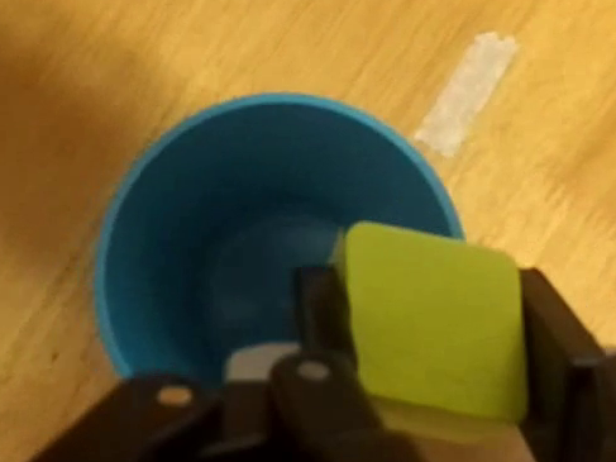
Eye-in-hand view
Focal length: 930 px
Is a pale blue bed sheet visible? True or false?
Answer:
False
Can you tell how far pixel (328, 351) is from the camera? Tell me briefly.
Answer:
13.1 cm from the camera.
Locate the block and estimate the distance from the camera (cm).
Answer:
(435, 324), 15.3 cm
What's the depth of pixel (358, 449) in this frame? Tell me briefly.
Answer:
The camera is 10.1 cm from pixel (358, 449).
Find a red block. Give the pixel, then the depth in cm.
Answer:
I don't see the red block anywhere in the frame.
